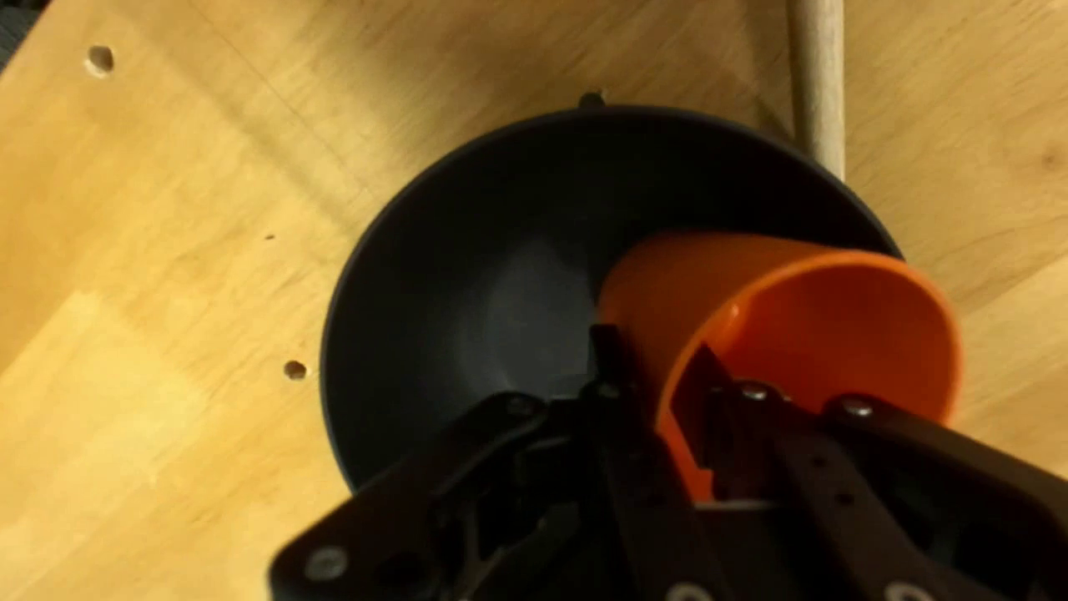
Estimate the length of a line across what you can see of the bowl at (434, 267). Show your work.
Physical size ≈ 13.6 cm
Edge pixels: (321, 355), (791, 151)
Size in the image = sqrt((791 - 321)^2 + (355 - 151)^2) = 512 px
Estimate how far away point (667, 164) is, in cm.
18.8
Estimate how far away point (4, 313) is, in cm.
25.7
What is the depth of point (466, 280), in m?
0.224
